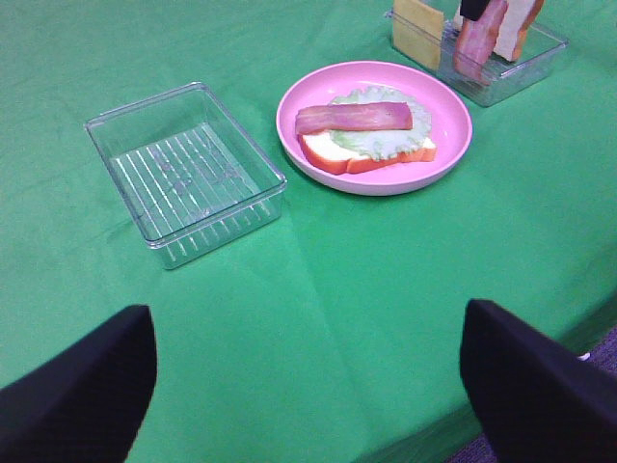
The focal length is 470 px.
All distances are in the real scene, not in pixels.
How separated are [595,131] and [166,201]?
1.589ft

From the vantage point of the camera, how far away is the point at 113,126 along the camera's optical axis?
0.50m

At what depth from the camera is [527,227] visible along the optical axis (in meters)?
0.46

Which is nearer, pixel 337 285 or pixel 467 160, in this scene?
pixel 337 285

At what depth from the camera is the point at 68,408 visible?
80mm

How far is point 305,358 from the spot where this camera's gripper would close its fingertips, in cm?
26.7

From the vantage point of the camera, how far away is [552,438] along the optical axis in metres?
0.08

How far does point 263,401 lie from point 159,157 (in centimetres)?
29.3

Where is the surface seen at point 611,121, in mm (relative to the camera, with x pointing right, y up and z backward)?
(357, 105, -562)

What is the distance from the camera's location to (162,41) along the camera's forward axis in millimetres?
679

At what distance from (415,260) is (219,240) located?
0.592 feet

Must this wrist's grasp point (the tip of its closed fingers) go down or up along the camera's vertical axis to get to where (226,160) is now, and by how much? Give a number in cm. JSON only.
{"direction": "up", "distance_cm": 8.6}

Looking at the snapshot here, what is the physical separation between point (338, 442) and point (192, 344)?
13.4cm

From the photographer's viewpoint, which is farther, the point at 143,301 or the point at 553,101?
the point at 553,101

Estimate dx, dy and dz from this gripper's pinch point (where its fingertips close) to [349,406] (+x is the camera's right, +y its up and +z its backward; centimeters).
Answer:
(3.2, -11.2, -23.0)

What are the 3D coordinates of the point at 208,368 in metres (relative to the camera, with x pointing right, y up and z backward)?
(-0.075, -0.122, -0.369)

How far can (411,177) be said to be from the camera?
1.616 feet

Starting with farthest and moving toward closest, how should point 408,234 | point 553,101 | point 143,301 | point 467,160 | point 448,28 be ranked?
point 448,28 → point 553,101 → point 467,160 → point 408,234 → point 143,301

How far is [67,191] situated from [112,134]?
0.07m

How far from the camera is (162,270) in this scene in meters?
0.43

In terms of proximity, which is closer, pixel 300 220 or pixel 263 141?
pixel 300 220

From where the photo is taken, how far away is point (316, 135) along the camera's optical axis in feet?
1.68

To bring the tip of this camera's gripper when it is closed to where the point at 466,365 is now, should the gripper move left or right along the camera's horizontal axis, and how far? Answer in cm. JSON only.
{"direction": "right", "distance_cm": 4.0}

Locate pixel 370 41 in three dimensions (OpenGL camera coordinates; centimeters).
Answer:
(9.1, 23.9, -67.9)

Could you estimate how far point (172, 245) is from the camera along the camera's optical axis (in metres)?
0.41

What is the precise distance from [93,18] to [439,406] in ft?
2.32

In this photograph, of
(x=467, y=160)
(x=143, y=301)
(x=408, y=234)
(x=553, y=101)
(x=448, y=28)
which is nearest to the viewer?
(x=143, y=301)
